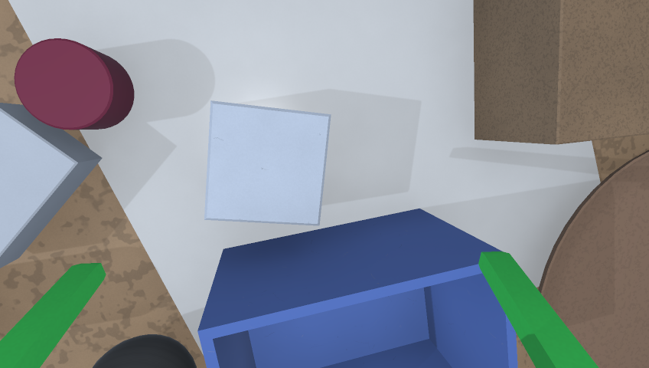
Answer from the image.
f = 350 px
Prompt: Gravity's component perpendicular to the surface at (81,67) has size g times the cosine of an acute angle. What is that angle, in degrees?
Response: 0°

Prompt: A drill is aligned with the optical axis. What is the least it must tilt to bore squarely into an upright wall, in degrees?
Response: 76°

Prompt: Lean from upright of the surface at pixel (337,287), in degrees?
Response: 0°

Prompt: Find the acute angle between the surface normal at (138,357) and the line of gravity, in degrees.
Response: 73°

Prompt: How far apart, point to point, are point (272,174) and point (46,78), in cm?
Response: 10.7 centimeters

